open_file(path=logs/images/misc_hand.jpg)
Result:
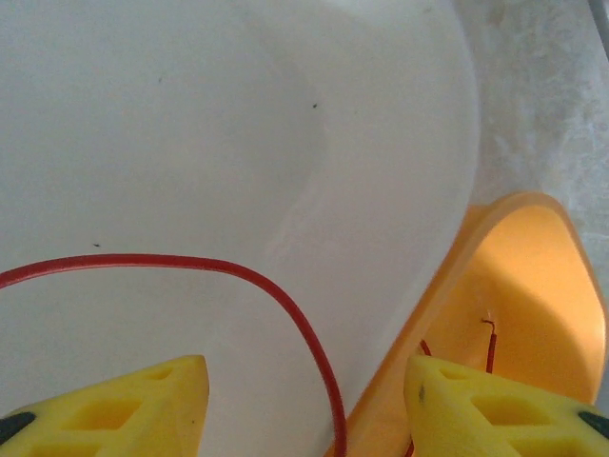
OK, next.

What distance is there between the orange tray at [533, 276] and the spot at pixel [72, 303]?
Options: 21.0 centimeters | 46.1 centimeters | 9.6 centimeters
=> 21.0 centimeters
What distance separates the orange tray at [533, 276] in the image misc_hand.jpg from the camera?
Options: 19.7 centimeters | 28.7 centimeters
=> 19.7 centimeters
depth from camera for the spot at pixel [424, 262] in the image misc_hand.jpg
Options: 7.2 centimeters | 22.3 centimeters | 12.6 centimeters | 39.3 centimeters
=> 12.6 centimeters
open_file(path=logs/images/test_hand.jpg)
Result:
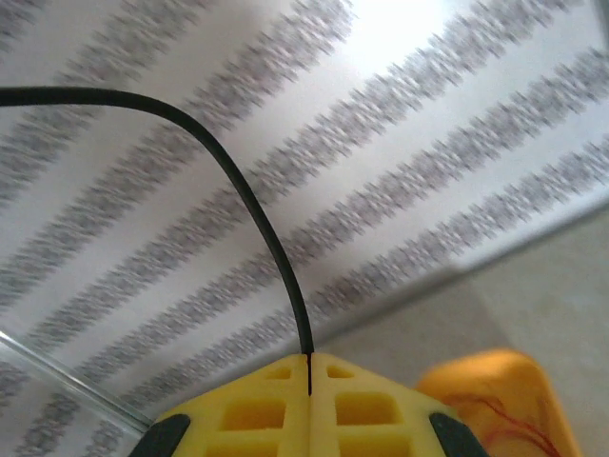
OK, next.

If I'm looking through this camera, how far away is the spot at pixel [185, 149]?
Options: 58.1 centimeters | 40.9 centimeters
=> 58.1 centimeters
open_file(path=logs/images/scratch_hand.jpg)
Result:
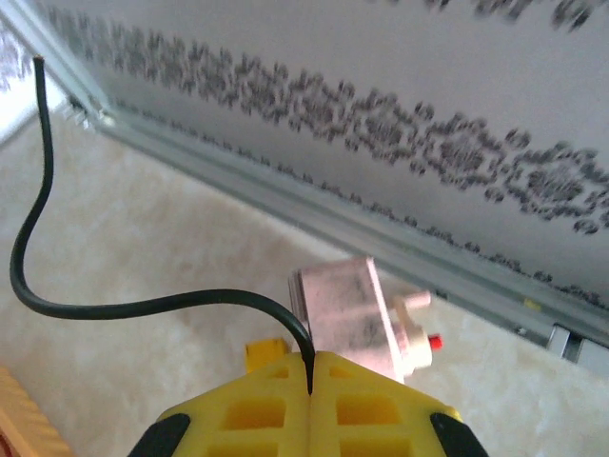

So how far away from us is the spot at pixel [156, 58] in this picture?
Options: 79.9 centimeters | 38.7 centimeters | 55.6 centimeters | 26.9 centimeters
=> 38.7 centimeters
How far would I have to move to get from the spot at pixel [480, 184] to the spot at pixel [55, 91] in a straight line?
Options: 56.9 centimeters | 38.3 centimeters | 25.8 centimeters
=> 56.9 centimeters
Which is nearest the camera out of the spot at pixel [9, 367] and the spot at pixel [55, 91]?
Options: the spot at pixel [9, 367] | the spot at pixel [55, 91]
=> the spot at pixel [9, 367]
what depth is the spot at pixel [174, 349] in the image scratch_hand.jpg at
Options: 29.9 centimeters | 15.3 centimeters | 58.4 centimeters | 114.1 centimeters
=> 29.9 centimeters
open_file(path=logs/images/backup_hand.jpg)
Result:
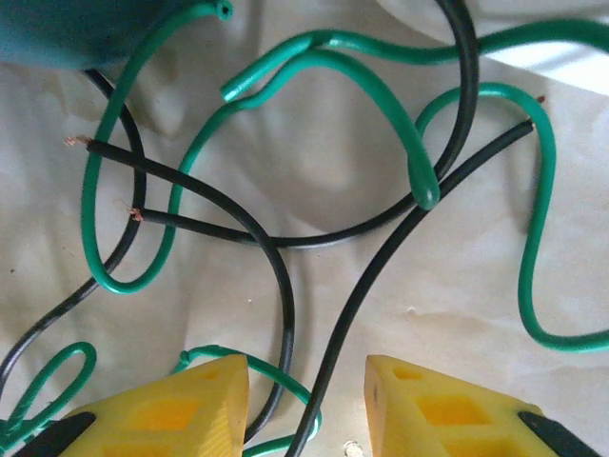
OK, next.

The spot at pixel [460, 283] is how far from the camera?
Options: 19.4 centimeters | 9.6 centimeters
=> 9.6 centimeters
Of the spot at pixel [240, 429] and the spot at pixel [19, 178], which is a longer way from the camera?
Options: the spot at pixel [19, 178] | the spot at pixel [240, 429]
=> the spot at pixel [19, 178]
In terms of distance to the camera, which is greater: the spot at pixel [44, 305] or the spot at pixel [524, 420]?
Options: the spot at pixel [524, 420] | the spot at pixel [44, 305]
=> the spot at pixel [44, 305]
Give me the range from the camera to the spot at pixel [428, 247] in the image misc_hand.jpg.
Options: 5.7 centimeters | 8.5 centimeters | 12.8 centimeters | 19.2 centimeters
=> 12.8 centimeters
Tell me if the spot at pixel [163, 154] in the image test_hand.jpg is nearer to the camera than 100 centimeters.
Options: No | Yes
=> Yes
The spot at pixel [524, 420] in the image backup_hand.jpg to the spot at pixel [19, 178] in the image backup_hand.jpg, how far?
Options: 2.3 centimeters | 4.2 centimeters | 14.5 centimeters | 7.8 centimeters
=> 14.5 centimeters
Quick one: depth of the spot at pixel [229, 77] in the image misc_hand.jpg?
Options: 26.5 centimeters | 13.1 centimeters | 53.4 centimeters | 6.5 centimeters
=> 13.1 centimeters
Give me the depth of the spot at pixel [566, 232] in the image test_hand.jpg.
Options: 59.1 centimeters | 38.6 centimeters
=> 59.1 centimeters
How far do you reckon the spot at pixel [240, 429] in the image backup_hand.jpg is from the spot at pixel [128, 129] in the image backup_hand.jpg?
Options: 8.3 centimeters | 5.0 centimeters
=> 8.3 centimeters
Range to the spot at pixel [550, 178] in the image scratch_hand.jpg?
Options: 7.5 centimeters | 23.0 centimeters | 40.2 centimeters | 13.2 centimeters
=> 23.0 centimeters
